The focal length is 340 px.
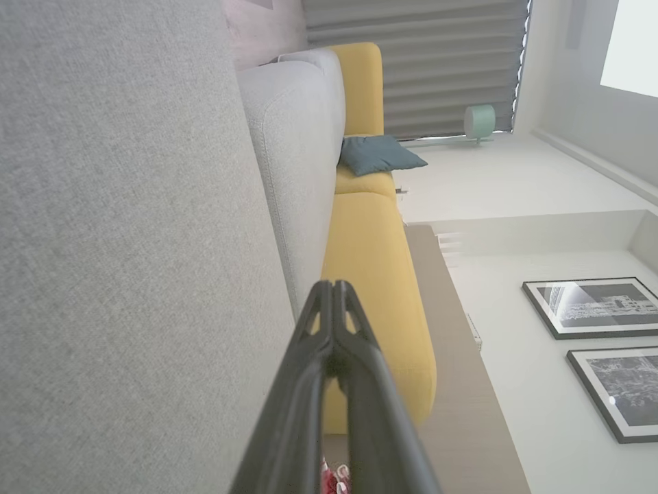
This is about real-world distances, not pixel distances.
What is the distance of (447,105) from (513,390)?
9.956 feet

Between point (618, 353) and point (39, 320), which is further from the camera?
point (618, 353)

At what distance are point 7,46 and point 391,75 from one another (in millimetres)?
3722

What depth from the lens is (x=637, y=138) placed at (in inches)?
89.97

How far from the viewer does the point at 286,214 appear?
2.224ft

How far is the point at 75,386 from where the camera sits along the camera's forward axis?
14.3cm

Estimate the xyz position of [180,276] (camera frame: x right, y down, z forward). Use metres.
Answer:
(-0.098, 0.019, 0.222)

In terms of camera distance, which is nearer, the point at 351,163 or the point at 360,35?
the point at 351,163

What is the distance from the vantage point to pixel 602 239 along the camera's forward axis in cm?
204.2

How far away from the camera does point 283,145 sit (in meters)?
0.65

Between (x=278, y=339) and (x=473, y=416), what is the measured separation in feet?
2.81

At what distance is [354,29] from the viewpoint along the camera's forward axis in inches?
126.17

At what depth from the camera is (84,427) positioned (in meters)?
0.15

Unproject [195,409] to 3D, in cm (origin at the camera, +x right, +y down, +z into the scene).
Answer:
(-9.4, 11.4, 22.9)

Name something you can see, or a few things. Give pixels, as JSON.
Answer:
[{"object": "tiny red-and-white scrap", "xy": [334, 481]}]

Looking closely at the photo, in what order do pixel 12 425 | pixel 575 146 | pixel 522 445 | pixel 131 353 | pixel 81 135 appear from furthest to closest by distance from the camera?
1. pixel 575 146
2. pixel 522 445
3. pixel 131 353
4. pixel 81 135
5. pixel 12 425

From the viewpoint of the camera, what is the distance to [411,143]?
3582mm

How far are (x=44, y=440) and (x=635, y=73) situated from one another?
10.558 ft
